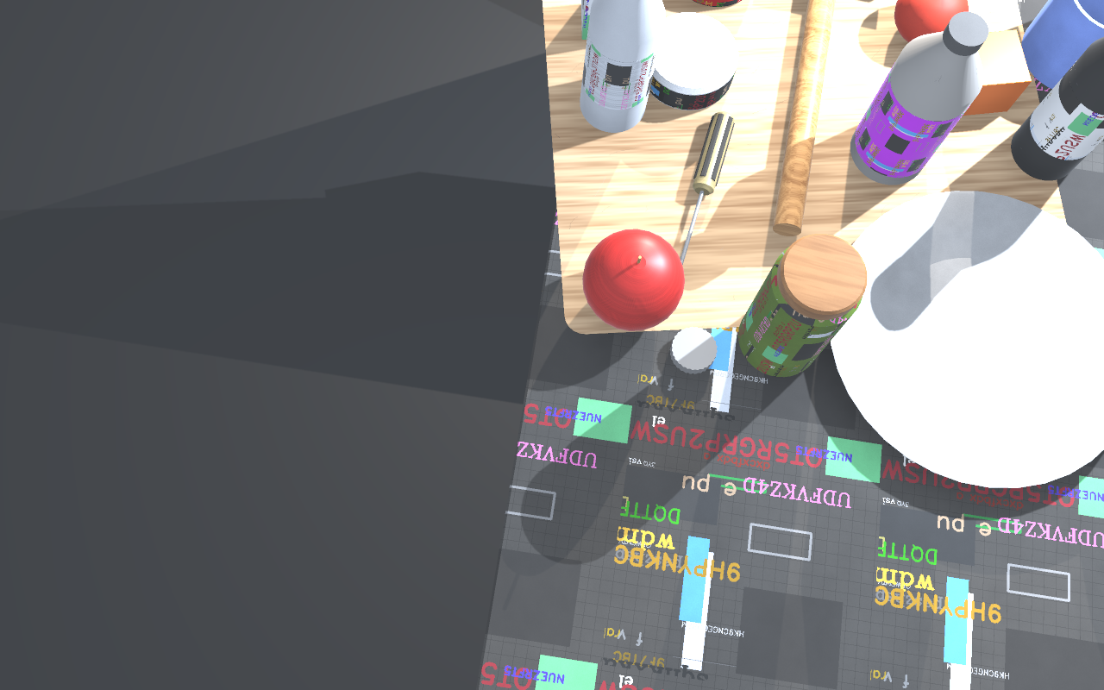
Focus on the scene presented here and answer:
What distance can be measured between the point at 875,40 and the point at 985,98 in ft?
0.38

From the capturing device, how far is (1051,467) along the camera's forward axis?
92.9cm

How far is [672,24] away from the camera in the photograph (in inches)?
40.53

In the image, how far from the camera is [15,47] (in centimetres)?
185.2

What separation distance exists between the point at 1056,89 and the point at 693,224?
0.32 metres

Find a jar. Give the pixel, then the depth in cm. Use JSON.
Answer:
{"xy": [802, 304], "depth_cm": 82.3}

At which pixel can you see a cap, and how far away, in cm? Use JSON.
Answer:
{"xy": [693, 350], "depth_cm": 95.8}

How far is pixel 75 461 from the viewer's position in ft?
5.39

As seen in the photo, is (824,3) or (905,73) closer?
(905,73)

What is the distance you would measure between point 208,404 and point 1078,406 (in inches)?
46.70

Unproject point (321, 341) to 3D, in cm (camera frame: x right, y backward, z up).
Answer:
(-34.4, -171.5, 0.6)

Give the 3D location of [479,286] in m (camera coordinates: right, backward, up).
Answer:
(-0.111, -1.752, 0.089)

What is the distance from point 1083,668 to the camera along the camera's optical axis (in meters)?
0.90

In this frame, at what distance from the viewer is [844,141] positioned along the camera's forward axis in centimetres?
103.9

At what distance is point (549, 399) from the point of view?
0.95 meters

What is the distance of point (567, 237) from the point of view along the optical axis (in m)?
1.00

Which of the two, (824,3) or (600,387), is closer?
(600,387)

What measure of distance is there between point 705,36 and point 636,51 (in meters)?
0.14

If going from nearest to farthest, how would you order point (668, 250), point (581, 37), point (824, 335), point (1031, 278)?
point (824, 335), point (668, 250), point (1031, 278), point (581, 37)
